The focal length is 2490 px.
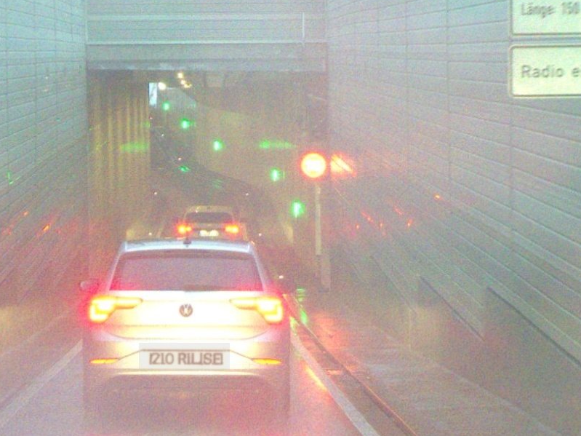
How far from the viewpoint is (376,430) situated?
15.0m

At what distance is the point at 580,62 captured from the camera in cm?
1505

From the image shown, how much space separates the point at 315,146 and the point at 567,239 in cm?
349

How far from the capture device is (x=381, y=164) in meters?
15.2

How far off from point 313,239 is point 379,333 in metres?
0.69

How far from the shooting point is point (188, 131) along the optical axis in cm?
1509

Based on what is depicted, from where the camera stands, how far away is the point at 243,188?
15143 millimetres

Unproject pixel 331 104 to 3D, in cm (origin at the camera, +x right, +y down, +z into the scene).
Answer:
(25, -68, 1518)

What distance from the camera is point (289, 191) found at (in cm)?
1510

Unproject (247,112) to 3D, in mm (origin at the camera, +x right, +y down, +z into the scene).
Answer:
(-263, -637, 15161)

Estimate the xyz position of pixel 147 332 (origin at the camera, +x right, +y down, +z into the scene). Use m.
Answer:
(-1.10, 0.88, 19.22)

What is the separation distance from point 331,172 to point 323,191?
0.14m

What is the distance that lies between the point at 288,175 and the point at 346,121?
0.49m

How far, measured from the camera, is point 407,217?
15.2 metres

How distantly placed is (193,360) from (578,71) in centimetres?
519

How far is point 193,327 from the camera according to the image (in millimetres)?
19224

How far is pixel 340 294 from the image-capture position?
1519 centimetres
